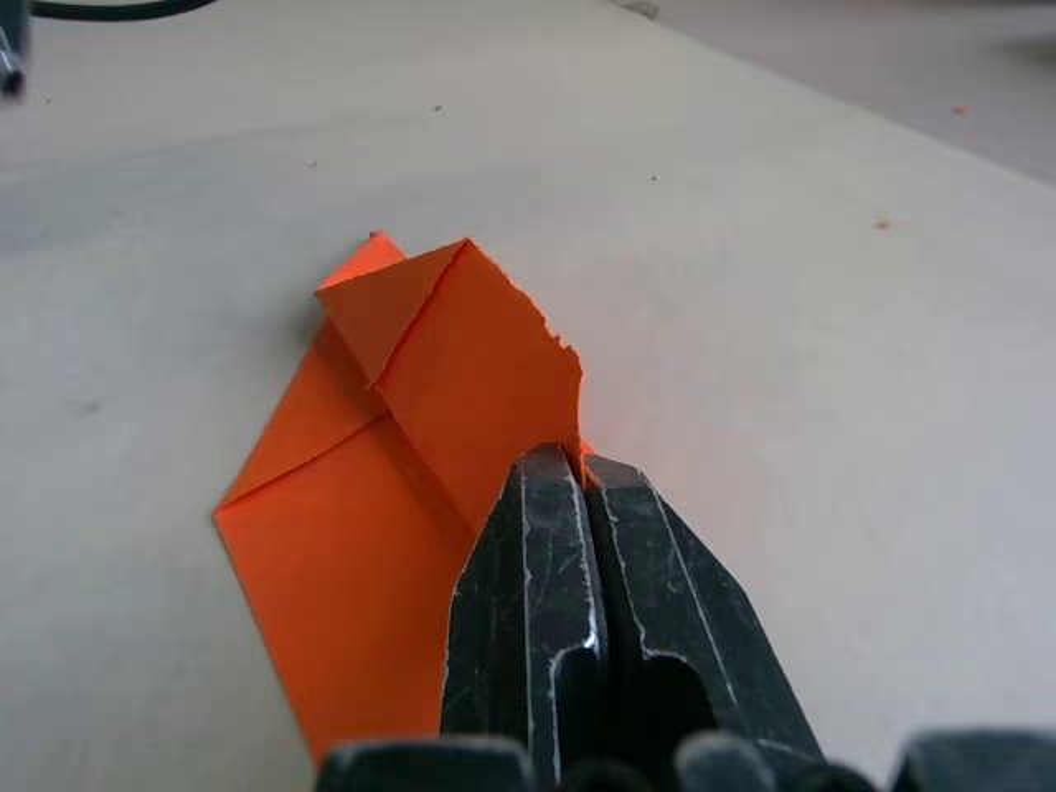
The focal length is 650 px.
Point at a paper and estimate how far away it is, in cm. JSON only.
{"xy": [434, 375], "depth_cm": 13.3}
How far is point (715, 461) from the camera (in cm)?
12.8
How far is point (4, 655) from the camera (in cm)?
10.8
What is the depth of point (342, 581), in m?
0.11
